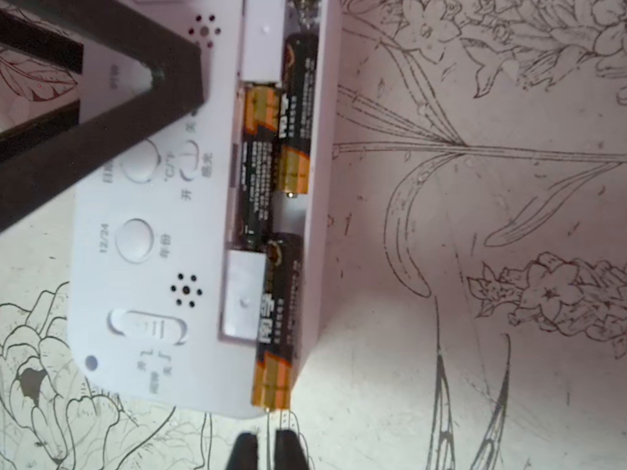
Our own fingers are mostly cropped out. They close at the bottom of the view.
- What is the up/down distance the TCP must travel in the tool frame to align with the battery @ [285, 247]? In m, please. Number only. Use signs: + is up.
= 0.025
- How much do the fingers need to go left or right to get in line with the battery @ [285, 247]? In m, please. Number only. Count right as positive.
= 0.005
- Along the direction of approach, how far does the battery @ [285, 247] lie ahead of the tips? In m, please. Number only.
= 0.043
